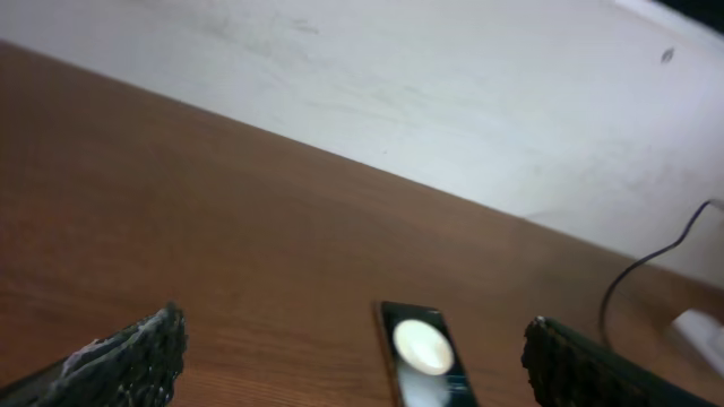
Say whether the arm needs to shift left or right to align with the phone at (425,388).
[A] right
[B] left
[A]
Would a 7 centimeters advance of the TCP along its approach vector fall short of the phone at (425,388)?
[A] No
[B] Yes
[B]
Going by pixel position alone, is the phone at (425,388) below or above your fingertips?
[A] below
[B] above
[A]
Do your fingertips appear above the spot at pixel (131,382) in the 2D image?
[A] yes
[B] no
[A]
